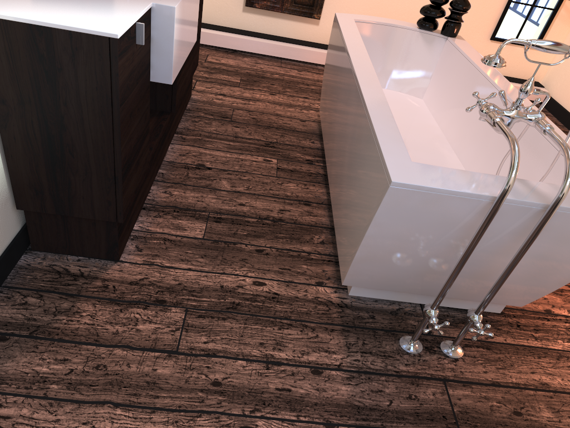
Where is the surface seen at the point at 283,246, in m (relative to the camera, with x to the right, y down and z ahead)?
(-0.01, 0.05, 2.14)

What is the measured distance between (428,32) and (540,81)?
2227mm

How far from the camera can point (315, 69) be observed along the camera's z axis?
4.25 meters

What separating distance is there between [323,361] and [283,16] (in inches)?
139

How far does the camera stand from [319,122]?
10.9 feet

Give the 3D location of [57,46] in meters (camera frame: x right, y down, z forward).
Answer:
(-0.62, -0.51, 1.34)

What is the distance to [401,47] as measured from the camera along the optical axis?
10.2 ft

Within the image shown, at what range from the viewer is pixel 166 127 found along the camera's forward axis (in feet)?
8.22

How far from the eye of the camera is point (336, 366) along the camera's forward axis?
1.67m

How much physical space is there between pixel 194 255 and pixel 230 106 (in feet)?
5.22

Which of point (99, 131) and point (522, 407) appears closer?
point (99, 131)

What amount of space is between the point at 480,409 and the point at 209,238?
47.8 inches

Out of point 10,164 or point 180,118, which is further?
point 180,118

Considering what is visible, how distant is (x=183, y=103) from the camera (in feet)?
9.86

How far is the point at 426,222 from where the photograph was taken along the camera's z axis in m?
1.47

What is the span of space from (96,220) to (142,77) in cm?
52

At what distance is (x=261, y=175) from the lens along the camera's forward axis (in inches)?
103

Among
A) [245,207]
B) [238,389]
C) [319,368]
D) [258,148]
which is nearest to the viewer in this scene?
[238,389]

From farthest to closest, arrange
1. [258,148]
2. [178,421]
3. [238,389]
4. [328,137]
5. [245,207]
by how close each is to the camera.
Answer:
[258,148], [328,137], [245,207], [238,389], [178,421]

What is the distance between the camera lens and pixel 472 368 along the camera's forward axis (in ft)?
5.81

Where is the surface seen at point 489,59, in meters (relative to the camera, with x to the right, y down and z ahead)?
(0.58, -0.49, 1.39)

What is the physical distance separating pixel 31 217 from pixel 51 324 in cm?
40
